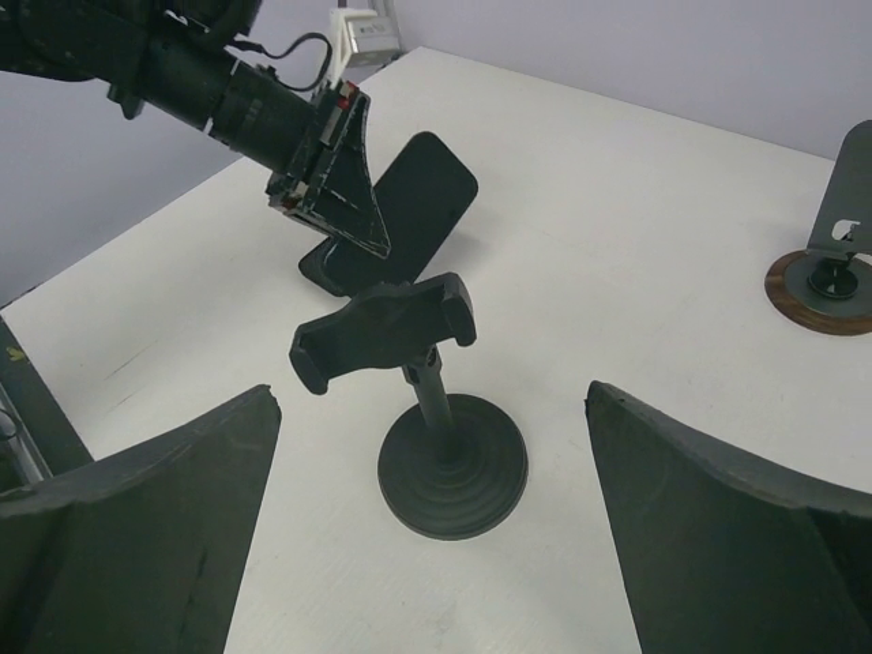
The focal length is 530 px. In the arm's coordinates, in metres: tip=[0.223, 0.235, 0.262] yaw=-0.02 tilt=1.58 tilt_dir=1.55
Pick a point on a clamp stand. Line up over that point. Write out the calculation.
Clamp stand: pixel (453, 459)
Where the gripper would land: (497, 608)
Error right in the picture ≈ -0.024 m
Error up in the picture ≈ 0.093 m
Picture right, in the arm's axes = (cos(yaw), sin(yaw)) = (cos(-0.02), sin(-0.02)) = (1.000, -0.020)
Picture up, in the arm's axes = (-sin(yaw), cos(yaw)) = (0.020, 1.000)
Move = error right × picture right + error up × picture up = -0.024 × (1.000, -0.020) + 0.093 × (0.020, 1.000) = (-0.022, 0.093) m
New position = tip + move = (0.223, 0.235) + (-0.022, 0.093) = (0.201, 0.328) m
Distance to move = √((-0.022)² + 0.093²) = 0.096 m
Lined up before the move (within 0.02 m)? 0.096 ≥ 0.02, so no
